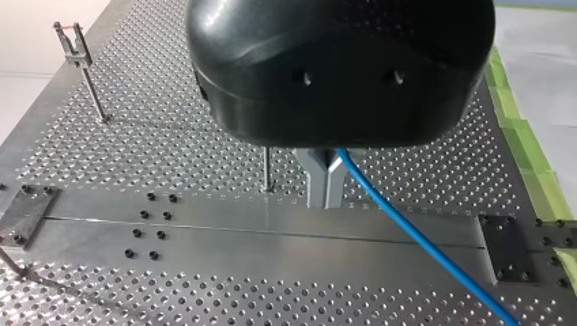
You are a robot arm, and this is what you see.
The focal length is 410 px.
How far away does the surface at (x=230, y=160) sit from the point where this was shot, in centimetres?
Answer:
Around 62.7cm
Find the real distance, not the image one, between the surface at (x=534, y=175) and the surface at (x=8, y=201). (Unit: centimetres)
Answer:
Around 75.6cm
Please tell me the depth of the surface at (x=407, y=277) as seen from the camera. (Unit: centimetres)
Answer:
Around 50.5cm
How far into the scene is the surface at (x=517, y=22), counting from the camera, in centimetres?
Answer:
Around 94.0cm
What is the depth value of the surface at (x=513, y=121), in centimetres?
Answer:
Around 71.3cm
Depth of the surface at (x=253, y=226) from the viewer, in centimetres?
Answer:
Around 55.0cm
